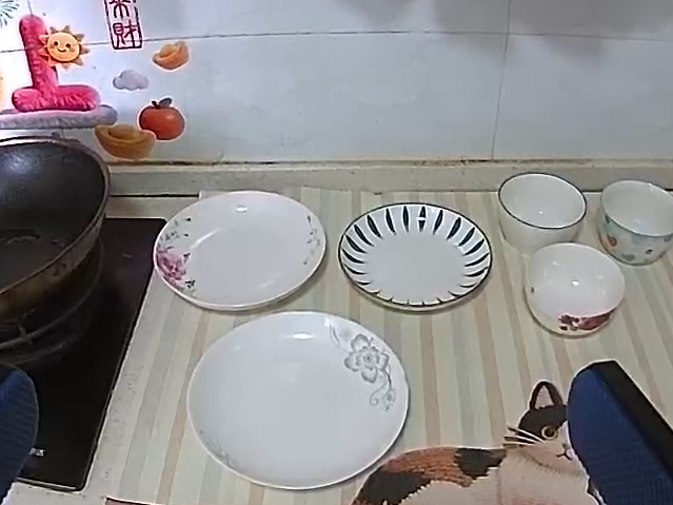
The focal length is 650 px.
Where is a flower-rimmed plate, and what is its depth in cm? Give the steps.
Position in the image: (298, 399)
Edge pixels: (186, 400), (408, 400)
Size in pixels = 408 − 186 = 222 px
Real size ≈ 22.0 cm
Depth = focal length × real size / size in pixels = 650 × 22.0 / 222 = 64.4 cm
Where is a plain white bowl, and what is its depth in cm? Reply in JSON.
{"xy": [545, 208], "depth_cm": 78.6}
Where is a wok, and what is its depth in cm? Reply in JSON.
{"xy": [0, 222], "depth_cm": 74.3}
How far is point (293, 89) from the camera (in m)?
0.819
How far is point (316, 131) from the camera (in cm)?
85.4
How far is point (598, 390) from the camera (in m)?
0.102
